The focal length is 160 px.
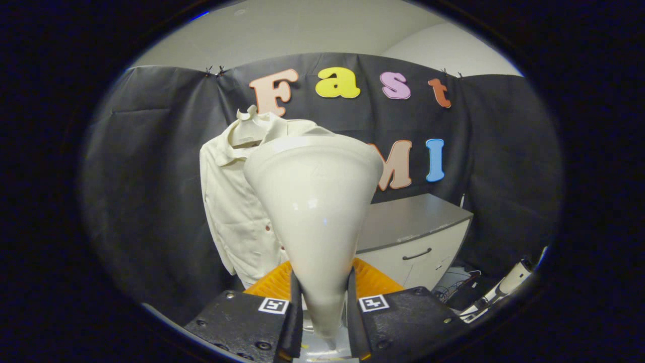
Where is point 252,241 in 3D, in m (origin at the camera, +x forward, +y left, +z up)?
(0.421, 0.224, -0.195)

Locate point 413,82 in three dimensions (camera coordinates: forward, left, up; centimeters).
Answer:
(71.2, -55.4, 74.9)

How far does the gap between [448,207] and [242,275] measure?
919mm

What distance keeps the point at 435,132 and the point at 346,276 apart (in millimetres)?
1064

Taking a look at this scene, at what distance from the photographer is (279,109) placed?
70.1cm

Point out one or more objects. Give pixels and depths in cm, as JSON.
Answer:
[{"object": "grey-topped white cabinet", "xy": [417, 237], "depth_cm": 41.6}, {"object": "cream button-up shirt", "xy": [234, 201], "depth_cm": 40.8}, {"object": "cream garment steamer", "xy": [315, 212], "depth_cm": 9.5}]

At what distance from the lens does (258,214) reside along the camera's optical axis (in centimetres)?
41.0

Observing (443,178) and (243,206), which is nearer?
(243,206)

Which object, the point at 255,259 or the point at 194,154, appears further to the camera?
the point at 194,154

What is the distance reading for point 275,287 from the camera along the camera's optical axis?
8.1 centimetres

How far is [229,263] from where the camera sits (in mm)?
458

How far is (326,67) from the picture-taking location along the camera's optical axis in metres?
0.665

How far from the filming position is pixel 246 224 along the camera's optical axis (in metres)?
0.415

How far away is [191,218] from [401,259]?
918mm

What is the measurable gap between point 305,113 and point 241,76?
50.9 centimetres

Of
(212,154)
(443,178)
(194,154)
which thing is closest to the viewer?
(212,154)

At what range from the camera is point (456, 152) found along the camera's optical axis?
2.697 feet

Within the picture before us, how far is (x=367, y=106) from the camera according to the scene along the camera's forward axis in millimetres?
738
